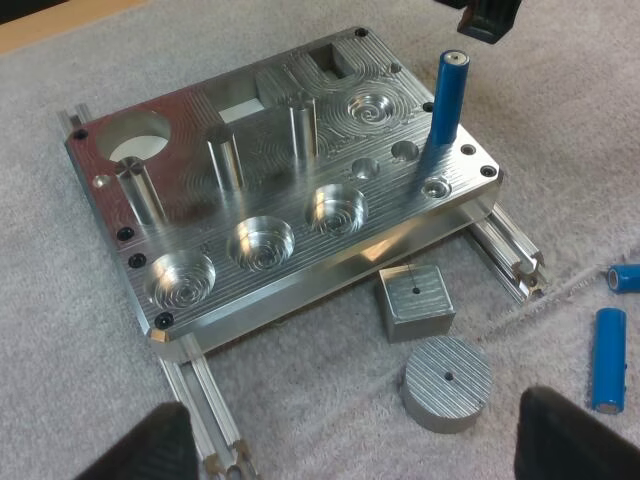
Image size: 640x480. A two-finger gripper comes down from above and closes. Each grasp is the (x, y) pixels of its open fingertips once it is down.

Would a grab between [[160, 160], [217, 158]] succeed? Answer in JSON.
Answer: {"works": false, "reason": "finger_hits_object"}

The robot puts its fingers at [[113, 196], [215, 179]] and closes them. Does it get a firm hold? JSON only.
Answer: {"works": false, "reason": "finger_hits_object"}

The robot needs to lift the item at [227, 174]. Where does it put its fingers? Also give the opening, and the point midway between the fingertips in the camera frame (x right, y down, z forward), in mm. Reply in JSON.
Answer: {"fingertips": [[197, 174], [257, 161]], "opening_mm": 38, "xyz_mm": [-66, -53, 385]}

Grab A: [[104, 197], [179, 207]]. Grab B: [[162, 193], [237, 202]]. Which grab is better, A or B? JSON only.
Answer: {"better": "A", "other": "finger_hits_object"}

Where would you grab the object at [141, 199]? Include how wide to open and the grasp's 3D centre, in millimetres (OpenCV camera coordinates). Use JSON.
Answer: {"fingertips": [[111, 209], [173, 186]], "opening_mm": 39, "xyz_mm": [-115, -32, 371]}

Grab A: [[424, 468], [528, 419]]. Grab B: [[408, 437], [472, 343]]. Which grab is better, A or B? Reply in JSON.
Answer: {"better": "B", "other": "slips"}

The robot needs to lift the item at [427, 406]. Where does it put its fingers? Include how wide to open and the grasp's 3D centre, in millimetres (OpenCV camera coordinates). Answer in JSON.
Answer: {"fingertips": [[388, 367], [501, 415]], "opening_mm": 71, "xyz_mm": [67, 84, 368]}

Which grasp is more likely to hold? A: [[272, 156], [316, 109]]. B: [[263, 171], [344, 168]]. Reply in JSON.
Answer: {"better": "A", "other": "misses"}

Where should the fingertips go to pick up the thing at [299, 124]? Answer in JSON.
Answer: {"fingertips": [[264, 117], [336, 160]]}

